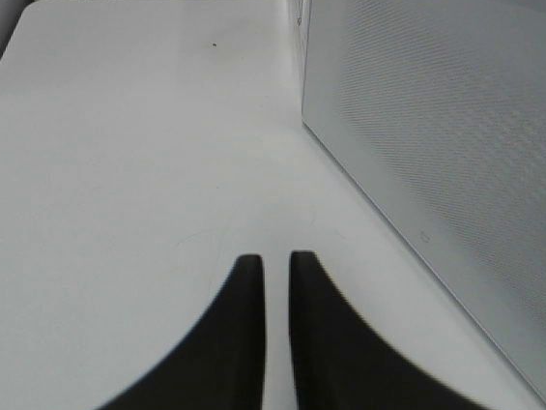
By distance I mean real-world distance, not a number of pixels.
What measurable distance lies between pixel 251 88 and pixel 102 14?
0.791 feet

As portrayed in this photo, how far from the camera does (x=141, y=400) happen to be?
0.065 meters

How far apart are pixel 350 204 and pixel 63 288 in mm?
259

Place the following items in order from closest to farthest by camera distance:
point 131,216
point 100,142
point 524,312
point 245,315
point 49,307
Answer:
point 245,315 → point 524,312 → point 49,307 → point 131,216 → point 100,142

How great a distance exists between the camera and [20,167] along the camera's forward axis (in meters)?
0.473

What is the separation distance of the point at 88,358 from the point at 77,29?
1.373ft

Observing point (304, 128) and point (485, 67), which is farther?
point (304, 128)

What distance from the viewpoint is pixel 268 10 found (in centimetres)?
61.7

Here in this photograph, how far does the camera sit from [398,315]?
1.270ft

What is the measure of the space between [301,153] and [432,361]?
0.737ft

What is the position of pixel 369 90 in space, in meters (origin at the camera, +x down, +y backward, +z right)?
(-0.088, -0.363, 0.074)

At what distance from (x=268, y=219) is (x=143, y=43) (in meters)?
0.296

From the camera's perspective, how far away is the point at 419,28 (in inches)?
11.32

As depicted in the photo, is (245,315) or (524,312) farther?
(524,312)

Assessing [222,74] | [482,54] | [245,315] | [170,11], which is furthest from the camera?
[170,11]

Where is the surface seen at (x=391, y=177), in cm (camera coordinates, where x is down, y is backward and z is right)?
(-2.3, -38.9, 9.7)

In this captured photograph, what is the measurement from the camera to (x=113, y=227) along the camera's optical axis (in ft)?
1.425

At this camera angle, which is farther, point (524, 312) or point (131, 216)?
point (131, 216)

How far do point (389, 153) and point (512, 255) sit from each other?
11.8 centimetres

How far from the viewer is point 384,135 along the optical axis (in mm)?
373

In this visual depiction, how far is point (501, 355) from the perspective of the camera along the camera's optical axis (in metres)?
0.370

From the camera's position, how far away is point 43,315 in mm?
390

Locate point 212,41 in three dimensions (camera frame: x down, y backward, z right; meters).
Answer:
(-0.202, -0.582, -0.075)
